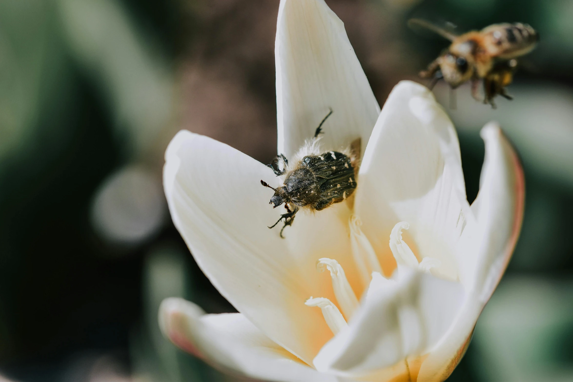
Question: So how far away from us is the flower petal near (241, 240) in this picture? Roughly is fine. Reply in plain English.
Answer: It's roughly 0.09 m from the lens.

